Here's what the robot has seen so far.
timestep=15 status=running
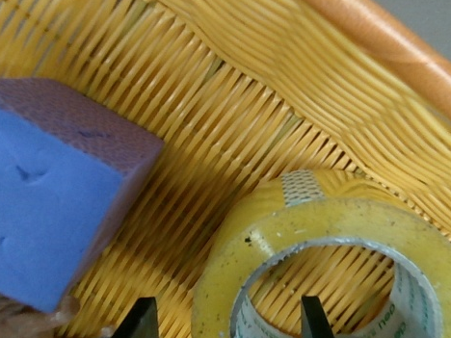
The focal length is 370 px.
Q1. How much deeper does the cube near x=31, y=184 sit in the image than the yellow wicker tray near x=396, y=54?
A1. Just about 0.024 m.

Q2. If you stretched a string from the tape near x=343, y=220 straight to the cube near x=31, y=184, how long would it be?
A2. Estimated: 0.103 m.

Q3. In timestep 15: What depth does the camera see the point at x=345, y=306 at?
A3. The point at x=345, y=306 sits about 0.191 m away.

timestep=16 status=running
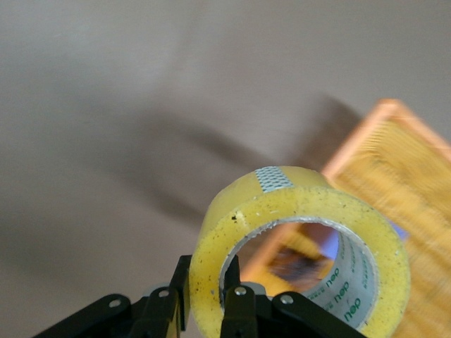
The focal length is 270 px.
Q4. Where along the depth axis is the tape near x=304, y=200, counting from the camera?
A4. 0.123 m from the camera.

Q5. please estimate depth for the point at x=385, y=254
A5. I'd say 0.126 m.

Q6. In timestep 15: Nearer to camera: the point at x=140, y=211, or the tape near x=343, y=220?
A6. It's the tape near x=343, y=220.

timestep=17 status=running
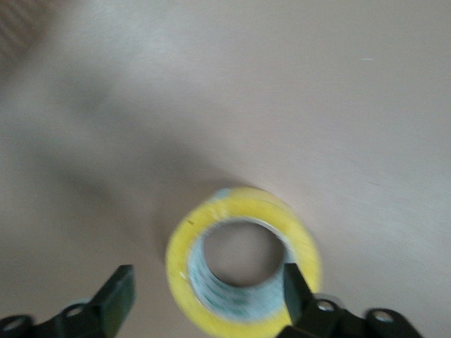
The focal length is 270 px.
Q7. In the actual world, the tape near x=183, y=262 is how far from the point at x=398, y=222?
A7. Just about 0.178 m.

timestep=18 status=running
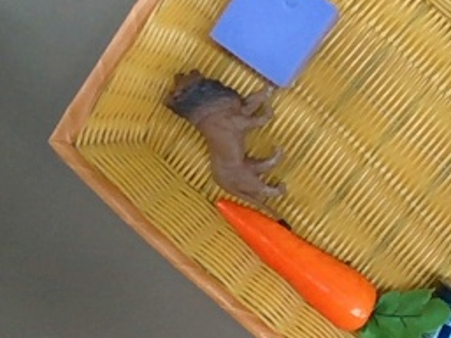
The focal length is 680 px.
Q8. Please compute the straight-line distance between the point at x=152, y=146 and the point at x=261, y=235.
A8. About 0.111 m.

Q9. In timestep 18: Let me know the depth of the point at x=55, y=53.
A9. Depth: 0.558 m.

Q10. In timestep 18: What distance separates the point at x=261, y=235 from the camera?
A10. It's 0.503 m away.

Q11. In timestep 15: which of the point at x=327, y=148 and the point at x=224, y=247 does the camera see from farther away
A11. That would be the point at x=327, y=148.

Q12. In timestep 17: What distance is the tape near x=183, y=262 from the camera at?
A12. Somewhere near 0.201 m.

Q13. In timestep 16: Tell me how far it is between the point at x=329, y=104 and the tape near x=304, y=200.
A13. ~0.227 m

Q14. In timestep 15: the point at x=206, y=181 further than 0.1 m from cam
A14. yep

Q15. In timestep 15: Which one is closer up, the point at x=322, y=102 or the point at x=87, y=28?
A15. Going with the point at x=322, y=102.

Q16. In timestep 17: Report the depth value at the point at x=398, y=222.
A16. Depth: 0.226 m.

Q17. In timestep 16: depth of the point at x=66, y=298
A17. It's about 0.347 m away.

